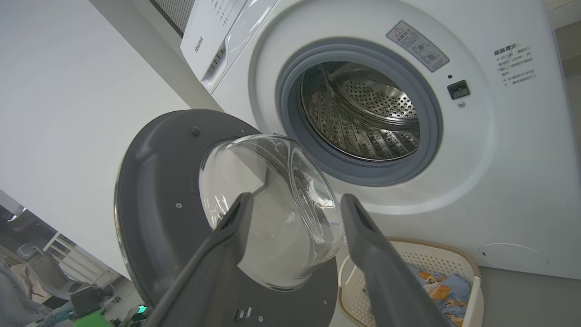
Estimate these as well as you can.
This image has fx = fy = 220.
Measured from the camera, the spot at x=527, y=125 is 25 cm away.
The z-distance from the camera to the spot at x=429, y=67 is 29 cm.
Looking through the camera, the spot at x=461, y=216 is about 42 cm away.
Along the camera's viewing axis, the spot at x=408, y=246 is 55 cm out.
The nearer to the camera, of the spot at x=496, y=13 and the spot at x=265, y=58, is the spot at x=496, y=13.
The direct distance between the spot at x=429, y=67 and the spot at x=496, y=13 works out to 9 cm.
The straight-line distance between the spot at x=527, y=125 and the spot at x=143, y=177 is 45 cm.
